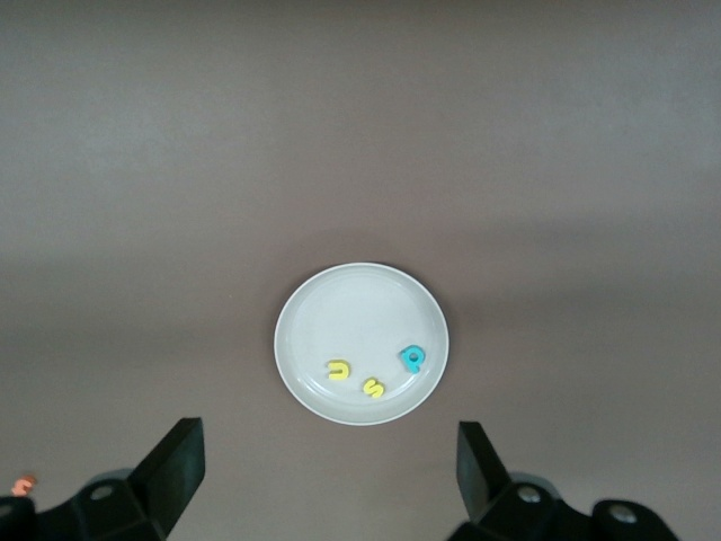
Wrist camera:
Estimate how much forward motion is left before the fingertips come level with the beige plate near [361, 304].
The beige plate near [361, 304]: 34.0 cm.

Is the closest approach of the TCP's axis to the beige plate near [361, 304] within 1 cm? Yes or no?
No

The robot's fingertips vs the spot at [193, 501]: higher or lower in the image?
In the image, the robot's fingertips appear higher than the spot at [193, 501].

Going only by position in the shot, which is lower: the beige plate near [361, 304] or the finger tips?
In the shot, the finger tips appear lower than the beige plate near [361, 304].

